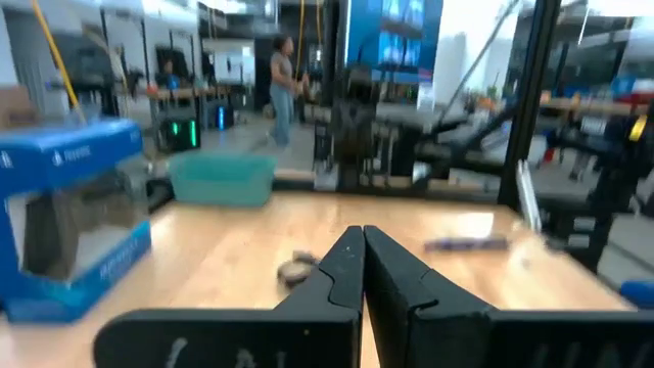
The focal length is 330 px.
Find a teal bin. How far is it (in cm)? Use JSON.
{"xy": [239, 185], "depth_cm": 63.2}
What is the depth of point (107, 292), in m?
0.381
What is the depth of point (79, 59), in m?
3.705
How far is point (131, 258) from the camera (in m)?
0.430
